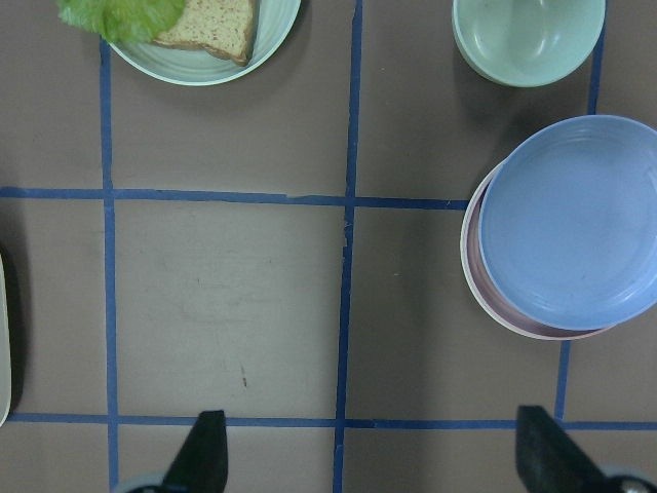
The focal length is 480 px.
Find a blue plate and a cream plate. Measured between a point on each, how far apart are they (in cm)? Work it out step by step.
Blue plate: at (569, 221), depth ~ 48.8 cm
Cream plate: at (183, 67), depth ~ 45.4 cm
Difference in the image plane ~ 41.2 cm
Depth difference = 48.8 - 45.4 = 3.4 cm
Distance = sqrt(difference in the image plane**2 + depth difference**2) = sqrt(41.2**2 + 3.4**2) = 41.3 cm
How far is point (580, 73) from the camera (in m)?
0.478
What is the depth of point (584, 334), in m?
0.496
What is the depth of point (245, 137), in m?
0.474
